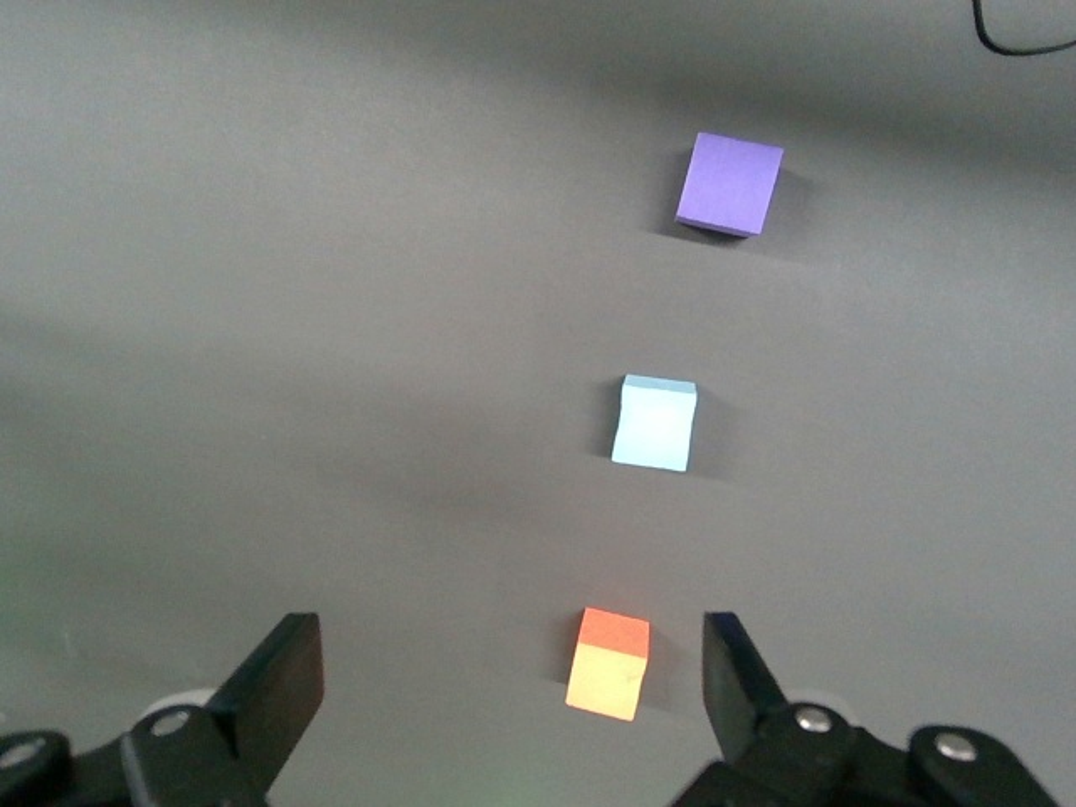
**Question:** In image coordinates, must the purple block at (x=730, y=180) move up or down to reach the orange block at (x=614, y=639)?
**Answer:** Down.

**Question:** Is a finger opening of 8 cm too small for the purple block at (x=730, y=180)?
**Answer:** No.

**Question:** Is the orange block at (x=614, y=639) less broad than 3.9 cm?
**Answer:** No.

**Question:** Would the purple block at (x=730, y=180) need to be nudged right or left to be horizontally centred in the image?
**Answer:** Left.

